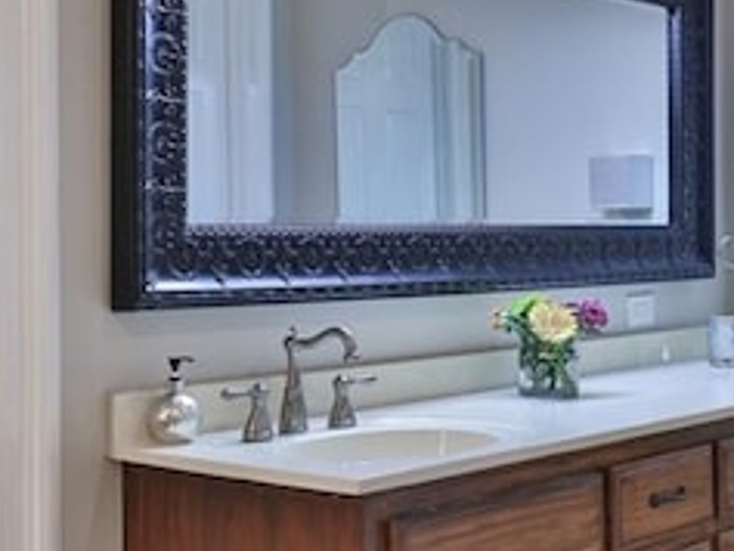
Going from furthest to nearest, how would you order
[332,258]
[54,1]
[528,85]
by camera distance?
[528,85]
[332,258]
[54,1]

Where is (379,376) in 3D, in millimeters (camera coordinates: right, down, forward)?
(26, 189, 2526)

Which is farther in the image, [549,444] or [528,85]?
[528,85]

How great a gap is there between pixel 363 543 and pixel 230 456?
0.28 metres

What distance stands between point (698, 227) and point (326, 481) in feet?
6.17

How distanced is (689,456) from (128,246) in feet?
3.50

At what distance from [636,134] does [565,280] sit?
49 cm

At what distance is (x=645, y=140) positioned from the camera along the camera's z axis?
3285 millimetres

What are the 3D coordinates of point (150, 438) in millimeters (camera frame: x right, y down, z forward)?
(-340, 256, 2147)

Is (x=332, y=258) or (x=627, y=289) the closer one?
(x=332, y=258)

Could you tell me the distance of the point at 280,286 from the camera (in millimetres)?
2379

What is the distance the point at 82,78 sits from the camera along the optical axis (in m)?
2.11

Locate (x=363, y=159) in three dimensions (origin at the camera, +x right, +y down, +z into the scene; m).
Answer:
(0.00, -0.23, 2.58)

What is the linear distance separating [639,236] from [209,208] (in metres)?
1.33

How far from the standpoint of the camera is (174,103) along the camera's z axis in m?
2.21

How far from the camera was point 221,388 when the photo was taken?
2277mm

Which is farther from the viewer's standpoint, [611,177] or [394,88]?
[611,177]

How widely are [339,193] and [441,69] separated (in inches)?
16.3

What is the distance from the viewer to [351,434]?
7.44ft

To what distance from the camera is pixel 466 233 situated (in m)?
2.77

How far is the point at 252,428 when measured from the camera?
2.17m

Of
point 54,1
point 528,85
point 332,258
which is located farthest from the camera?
point 528,85

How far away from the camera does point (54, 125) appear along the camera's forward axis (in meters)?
2.05
